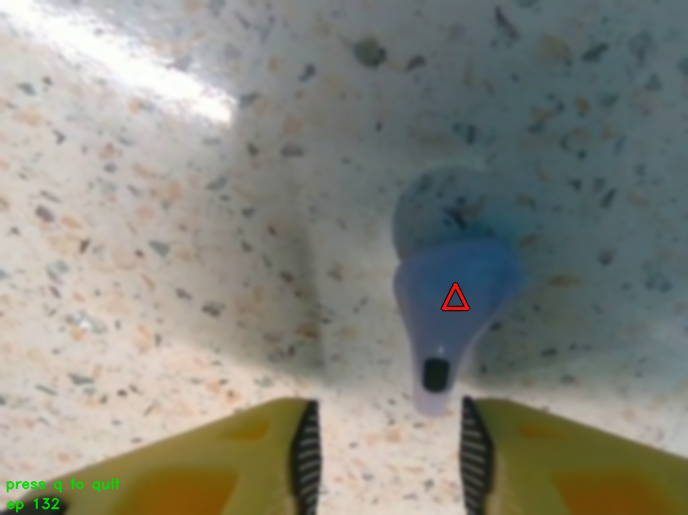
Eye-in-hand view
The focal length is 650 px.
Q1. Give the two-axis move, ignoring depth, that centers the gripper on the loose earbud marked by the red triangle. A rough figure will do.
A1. You point straight at the loose earbud marked by the red triangle after moving 8 mm right and 25 mm up.

